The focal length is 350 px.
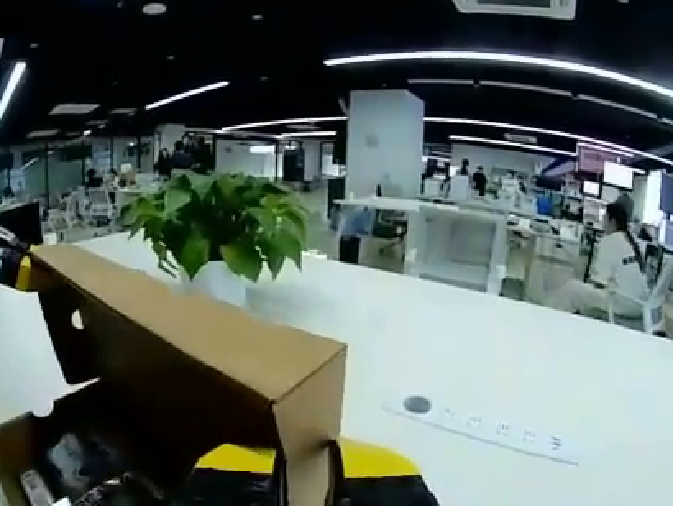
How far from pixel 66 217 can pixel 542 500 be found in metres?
5.98

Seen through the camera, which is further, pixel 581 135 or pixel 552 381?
pixel 581 135

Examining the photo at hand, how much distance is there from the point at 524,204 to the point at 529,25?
3.16 meters

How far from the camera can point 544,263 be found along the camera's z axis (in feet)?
7.66

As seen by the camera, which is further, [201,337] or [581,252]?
[581,252]

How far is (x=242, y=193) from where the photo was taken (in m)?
0.64

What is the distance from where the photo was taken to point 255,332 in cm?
12.6

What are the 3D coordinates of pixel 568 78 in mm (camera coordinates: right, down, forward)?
(3325, -2495, 3629)

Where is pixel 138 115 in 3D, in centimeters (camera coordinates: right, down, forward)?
(-367.8, -270.0, 545.9)

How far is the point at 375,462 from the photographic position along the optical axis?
9.0 centimetres

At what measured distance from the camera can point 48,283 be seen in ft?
0.74

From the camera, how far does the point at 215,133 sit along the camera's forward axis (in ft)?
18.52

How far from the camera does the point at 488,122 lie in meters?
5.65

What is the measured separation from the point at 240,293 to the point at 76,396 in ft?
1.53

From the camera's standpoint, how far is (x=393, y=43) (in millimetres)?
3531

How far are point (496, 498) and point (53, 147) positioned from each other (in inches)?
288.42

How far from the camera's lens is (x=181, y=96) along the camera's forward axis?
16.638ft

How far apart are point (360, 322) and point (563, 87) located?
5435mm

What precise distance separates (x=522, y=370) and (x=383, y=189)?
16.970ft

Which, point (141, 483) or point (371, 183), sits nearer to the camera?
point (141, 483)

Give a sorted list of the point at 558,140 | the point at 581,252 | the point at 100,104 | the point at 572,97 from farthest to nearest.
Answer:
the point at 558,140
the point at 100,104
the point at 572,97
the point at 581,252

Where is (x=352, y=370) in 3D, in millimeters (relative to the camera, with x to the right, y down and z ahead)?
(27, 186, 530)

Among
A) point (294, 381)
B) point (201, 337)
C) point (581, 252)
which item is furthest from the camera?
point (581, 252)
